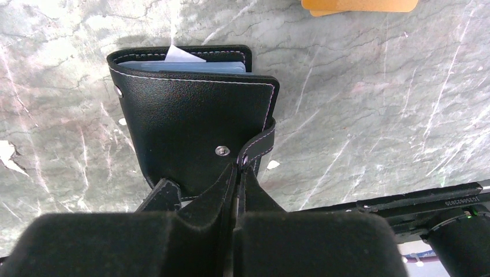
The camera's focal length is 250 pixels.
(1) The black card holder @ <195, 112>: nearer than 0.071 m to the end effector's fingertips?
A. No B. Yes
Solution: B.
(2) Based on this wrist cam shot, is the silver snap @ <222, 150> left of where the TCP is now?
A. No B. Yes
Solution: B.
